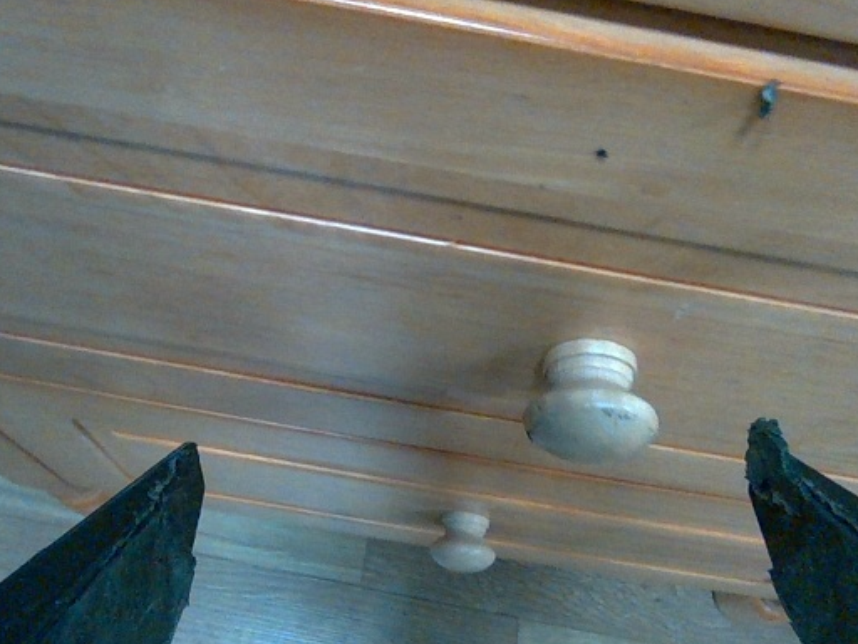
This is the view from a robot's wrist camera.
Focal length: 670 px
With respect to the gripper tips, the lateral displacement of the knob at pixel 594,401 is 0.023 m to the right.
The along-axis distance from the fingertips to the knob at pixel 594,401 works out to 0.015 m.
